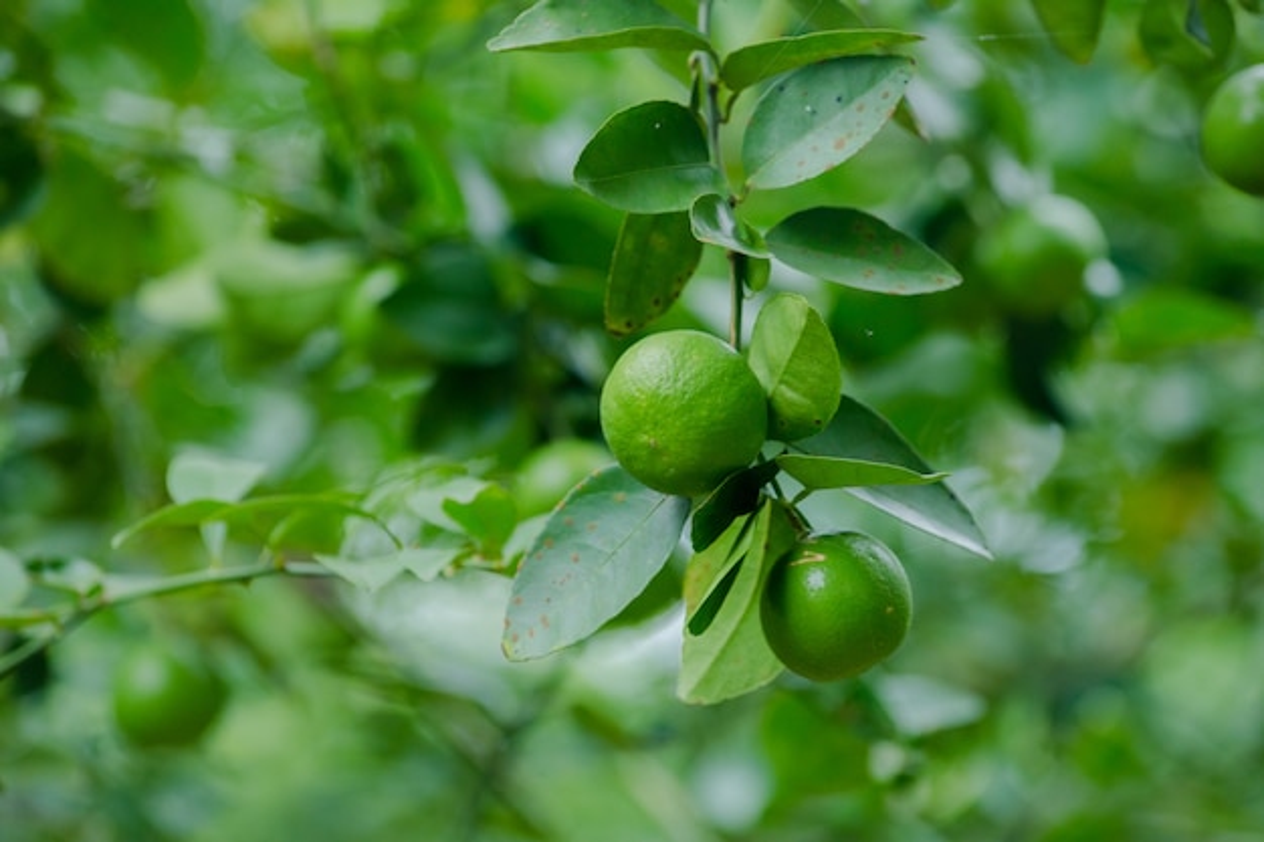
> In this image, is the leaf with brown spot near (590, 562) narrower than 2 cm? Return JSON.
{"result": false}
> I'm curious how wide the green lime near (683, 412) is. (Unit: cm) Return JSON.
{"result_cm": 4.3}
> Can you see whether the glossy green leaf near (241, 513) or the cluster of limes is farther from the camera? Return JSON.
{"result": "glossy green leaf"}
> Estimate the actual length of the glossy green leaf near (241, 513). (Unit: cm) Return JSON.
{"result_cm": 8.0}
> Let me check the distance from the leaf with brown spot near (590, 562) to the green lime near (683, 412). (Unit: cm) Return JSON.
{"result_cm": 5.1}
